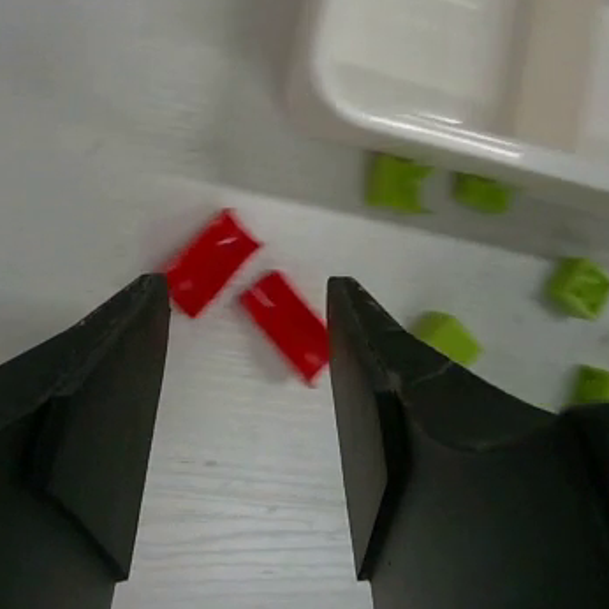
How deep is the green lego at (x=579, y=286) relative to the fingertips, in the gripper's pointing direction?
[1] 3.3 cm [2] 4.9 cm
2
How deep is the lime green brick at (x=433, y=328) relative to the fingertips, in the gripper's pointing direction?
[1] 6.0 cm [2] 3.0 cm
2
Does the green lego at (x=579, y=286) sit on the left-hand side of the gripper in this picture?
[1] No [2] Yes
1
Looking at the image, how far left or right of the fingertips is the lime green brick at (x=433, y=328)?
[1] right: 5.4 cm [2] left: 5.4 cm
1
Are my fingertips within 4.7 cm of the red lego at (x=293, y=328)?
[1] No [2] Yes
1
